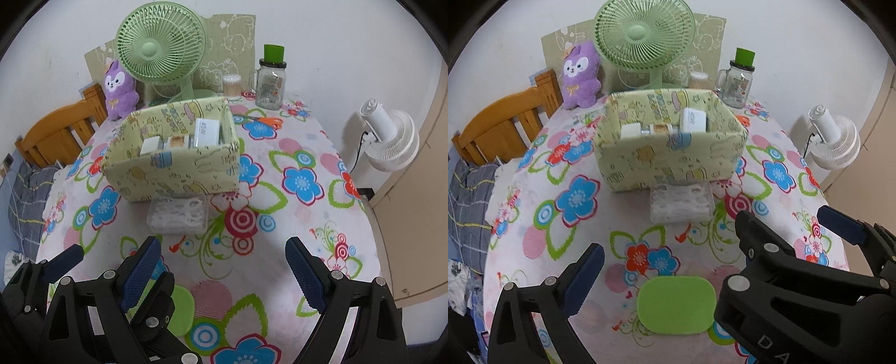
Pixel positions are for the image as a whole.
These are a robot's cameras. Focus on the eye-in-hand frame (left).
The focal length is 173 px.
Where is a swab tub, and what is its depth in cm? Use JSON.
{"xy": [232, 85], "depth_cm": 43.2}
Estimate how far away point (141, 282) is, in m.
0.08
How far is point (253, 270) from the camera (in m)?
0.21
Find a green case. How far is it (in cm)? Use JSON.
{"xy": [181, 311], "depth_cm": 17.2}
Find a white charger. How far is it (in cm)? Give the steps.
Pixel: (209, 131)
Edge pixels: (194, 132), (219, 133)
Size in pixels = √((219 − 194)² + (133 − 132)²) = 25 px
Actual size ≈ 4.5 cm
Distance = focal length × actual size ÷ size in pixels = 173 × 4.5 ÷ 25 = 31.1 cm
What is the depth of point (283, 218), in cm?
24.7
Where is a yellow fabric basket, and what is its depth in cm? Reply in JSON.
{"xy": [174, 174], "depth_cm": 22.1}
